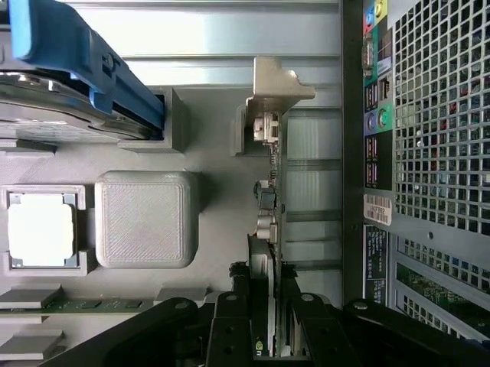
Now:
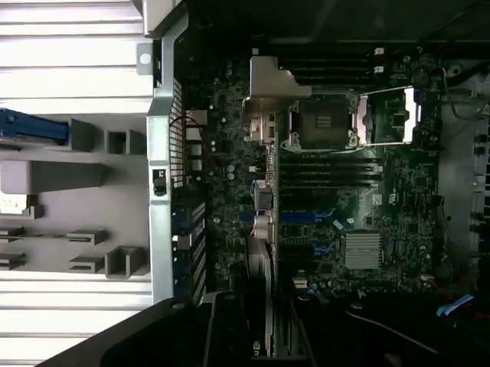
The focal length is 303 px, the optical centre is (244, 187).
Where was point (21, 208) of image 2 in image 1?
[63, 255]
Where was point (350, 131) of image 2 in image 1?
out of view
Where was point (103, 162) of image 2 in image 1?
[206, 170]
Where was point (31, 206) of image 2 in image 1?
[81, 252]
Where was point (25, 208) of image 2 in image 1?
[71, 255]
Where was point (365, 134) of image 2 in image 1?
out of view
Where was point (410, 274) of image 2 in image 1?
out of view
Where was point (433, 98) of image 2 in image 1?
out of view
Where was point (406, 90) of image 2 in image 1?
out of view
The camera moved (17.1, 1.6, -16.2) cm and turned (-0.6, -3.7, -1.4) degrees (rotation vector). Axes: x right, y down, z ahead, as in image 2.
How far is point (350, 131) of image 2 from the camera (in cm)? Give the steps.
In image 1: out of view, so can't triangulate
Depth ≈ 36.4 cm
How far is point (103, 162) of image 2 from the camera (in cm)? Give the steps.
In image 1: (206, 170)
Lens distortion: small
Without the rotation = (206, 170) rotated by (0.6, 3.7, 1.4) degrees = (226, 166)
Parallax in x = 226 − 103 = 123 px
Pixels from centre = 226 − 244 = -18 px
Depth = (focal length × move right − pixels from centre × move ahead) / parallax = (303 × 17.1 − (-18) × (-16.2)) / 123 = (5181.3 − 291.6) / 123 = 4889.7 / 123 = 39.8 cm
